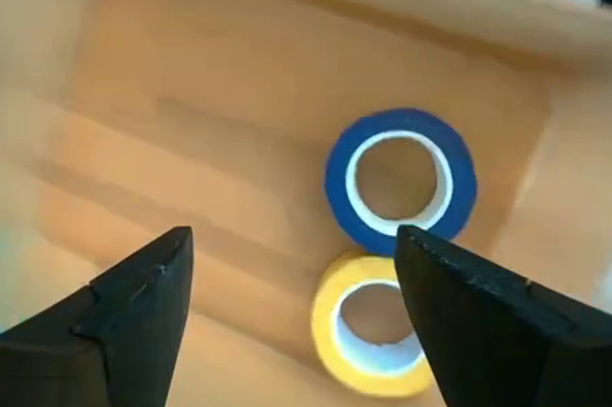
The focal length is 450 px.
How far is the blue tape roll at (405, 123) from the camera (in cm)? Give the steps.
Real span ≈ 6.0 cm
Edges: (329, 200), (470, 158)
Apparent span = sqrt((470 - 329)^2 + (200 - 158)^2) = 147 px
Distance = focal length * real span / apparent span = 450 * 6.0 / 147 = 18.4 cm
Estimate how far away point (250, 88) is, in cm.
22.4
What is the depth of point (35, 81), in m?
0.25
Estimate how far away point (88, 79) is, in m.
0.25
